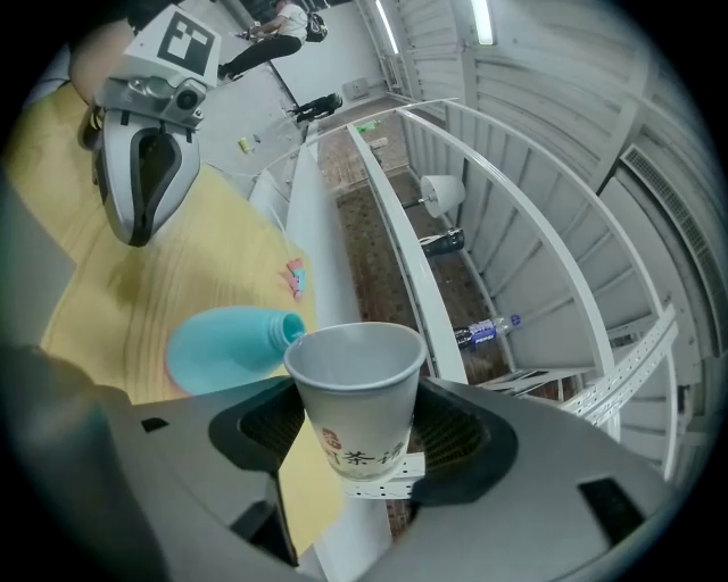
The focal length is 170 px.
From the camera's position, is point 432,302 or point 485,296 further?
point 485,296

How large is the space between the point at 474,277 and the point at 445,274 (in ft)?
0.618

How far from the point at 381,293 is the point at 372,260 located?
279 mm

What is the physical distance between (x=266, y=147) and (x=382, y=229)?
1839 millimetres

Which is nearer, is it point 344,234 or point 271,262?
point 271,262

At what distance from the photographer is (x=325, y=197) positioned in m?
1.274

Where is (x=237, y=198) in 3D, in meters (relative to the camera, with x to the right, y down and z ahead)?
(-0.223, -0.170, 0.251)

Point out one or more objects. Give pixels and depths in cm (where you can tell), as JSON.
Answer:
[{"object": "container", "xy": [222, 348], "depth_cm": 9.1}, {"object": "cup", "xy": [357, 391]}]

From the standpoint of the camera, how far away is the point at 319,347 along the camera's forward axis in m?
0.099

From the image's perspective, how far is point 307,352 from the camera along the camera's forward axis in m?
0.094

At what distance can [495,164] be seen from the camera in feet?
2.659

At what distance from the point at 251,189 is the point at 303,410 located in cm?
180.3

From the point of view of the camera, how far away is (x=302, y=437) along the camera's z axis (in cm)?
23.2

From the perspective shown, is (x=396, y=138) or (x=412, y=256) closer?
(x=412, y=256)

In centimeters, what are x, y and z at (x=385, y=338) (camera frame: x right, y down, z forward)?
(1.5, 2.7, 9.8)

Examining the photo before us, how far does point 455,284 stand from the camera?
1.001 metres

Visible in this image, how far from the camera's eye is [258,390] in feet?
0.213

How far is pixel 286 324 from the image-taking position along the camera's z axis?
0.102m
